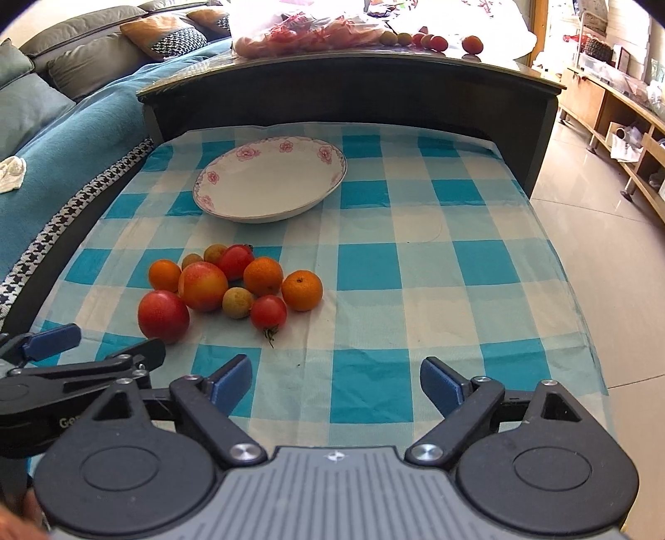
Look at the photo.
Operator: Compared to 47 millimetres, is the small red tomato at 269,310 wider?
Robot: no
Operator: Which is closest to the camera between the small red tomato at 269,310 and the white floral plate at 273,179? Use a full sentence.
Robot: The nearer to the camera, of the small red tomato at 269,310 and the white floral plate at 273,179, is the small red tomato.
